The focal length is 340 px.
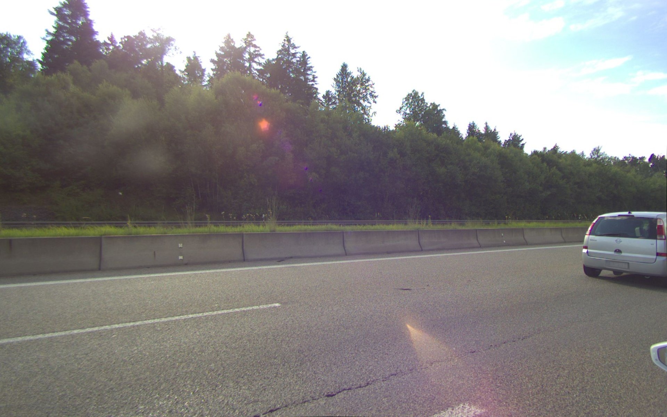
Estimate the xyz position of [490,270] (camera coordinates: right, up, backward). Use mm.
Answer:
(3906, -1457, -8660)

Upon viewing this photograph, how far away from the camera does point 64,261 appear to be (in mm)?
8034

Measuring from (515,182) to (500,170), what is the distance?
2832 mm

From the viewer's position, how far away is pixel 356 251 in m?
12.1

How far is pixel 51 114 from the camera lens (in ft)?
91.5

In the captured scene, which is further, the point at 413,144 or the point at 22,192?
the point at 413,144

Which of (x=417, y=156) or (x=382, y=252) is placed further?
(x=417, y=156)

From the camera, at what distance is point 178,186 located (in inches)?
1203

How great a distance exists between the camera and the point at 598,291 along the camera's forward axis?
23.4 ft

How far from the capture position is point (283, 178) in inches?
1317

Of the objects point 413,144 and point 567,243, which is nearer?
point 567,243

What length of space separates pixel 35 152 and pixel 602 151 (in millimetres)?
90032

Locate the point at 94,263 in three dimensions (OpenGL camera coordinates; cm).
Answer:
(-585, -122, -827)

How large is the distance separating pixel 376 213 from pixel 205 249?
1228 inches

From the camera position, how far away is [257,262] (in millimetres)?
9451

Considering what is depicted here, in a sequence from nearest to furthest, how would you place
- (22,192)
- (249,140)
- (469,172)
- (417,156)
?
(22,192) < (249,140) < (417,156) < (469,172)

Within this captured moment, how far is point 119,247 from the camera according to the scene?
28.4ft

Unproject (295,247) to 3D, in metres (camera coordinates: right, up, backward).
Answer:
(-1.30, -1.13, -11.01)

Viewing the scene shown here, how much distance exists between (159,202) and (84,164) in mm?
6491

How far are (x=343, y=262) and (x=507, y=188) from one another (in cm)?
4777

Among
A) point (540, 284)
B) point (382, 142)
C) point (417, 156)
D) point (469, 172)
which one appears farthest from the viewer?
point (469, 172)

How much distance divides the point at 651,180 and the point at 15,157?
105 m

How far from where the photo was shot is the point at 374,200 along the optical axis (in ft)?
141
